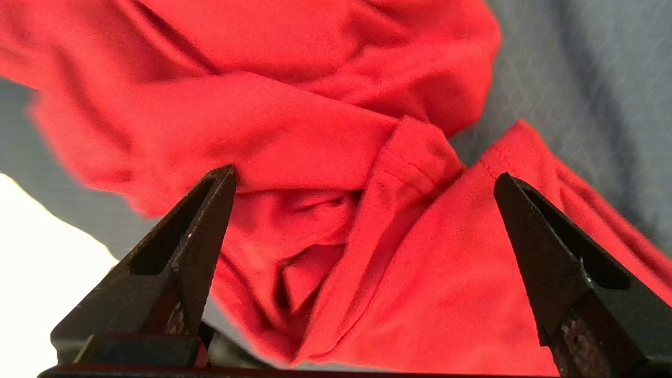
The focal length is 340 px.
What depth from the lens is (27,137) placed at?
207mm

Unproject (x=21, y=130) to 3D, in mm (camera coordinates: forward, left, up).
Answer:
(207, 196, 37)

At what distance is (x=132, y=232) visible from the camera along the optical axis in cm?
20.8

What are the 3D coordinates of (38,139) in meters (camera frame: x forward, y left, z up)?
(0.206, 0.185, 0.032)

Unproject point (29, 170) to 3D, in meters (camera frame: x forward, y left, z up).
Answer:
(0.211, 0.195, 0.013)

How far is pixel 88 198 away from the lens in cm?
20.7

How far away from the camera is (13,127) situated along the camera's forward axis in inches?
8.15

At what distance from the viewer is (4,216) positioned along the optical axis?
0.223 m

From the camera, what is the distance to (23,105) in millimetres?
203

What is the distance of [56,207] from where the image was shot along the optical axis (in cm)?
21.3

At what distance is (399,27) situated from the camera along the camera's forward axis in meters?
0.162

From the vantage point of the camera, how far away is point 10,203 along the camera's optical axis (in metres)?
0.219
